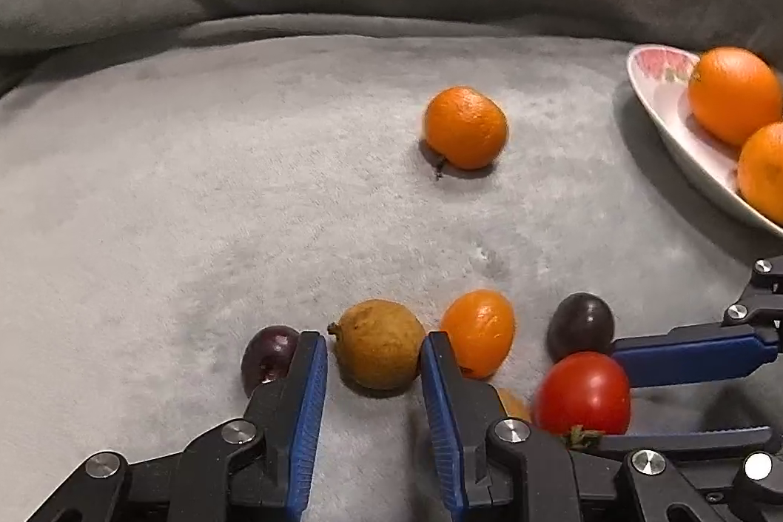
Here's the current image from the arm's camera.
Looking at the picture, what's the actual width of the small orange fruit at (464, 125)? Roughly 1.4 inches
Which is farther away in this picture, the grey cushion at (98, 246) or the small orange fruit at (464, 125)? The small orange fruit
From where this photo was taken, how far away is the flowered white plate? Roughly 9.8 inches
